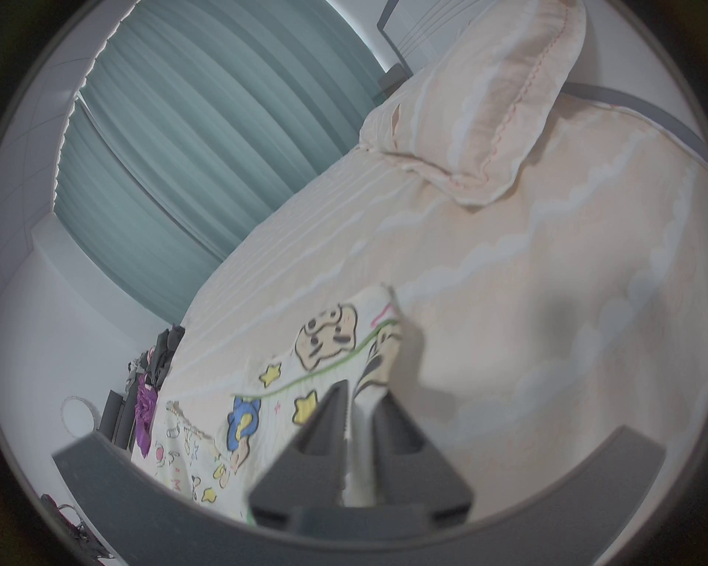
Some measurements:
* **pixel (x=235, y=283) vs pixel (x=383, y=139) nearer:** Pixel (x=383, y=139).
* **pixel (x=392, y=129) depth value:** 25.4 cm.
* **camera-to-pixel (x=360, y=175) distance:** 35.4 cm.
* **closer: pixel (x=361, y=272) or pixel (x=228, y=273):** Pixel (x=361, y=272).
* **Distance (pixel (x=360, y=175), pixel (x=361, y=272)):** 28.6 cm.
